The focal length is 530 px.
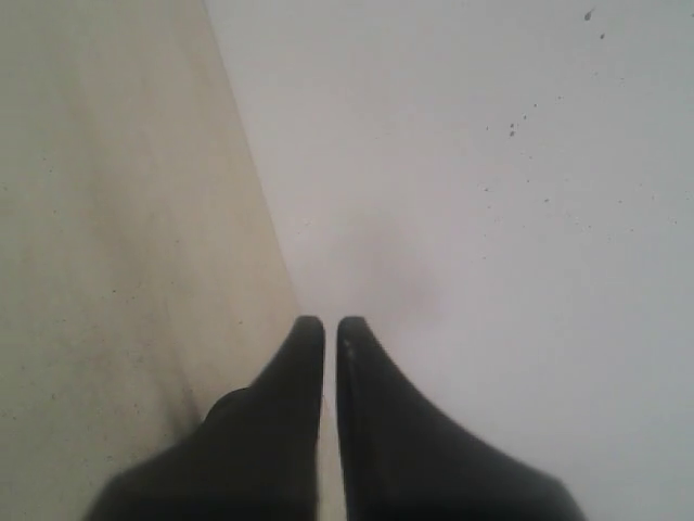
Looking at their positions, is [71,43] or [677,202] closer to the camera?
[71,43]

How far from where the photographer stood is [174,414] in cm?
35.8

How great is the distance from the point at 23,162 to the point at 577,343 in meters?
0.489

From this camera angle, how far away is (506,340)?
1.795ft

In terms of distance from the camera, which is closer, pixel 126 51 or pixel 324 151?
pixel 126 51

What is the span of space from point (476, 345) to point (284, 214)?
24.6 cm

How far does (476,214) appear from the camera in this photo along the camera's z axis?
1.694ft

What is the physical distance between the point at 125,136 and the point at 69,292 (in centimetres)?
13.0

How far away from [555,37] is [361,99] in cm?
17.6

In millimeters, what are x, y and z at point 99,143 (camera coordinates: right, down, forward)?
(-156, -58, 342)

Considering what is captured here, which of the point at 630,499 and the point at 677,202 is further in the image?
the point at 630,499

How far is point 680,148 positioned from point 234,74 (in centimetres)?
40.7

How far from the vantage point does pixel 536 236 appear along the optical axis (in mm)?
505

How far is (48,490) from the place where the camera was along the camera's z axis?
0.811 ft

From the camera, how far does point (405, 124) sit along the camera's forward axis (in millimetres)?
513

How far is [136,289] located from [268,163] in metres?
0.245

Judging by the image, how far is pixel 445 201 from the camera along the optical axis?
1.721 feet

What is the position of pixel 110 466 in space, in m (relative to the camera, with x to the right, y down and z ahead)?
(-0.126, 0.124, 0.290)

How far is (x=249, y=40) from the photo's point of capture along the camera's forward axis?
1.698 ft

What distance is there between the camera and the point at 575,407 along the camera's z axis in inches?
21.76

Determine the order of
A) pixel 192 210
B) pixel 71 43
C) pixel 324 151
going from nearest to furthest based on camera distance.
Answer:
pixel 71 43
pixel 192 210
pixel 324 151

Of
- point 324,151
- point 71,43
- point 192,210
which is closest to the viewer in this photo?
point 71,43

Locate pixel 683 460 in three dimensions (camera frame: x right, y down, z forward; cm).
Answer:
(34.6, 22.9, 54.9)
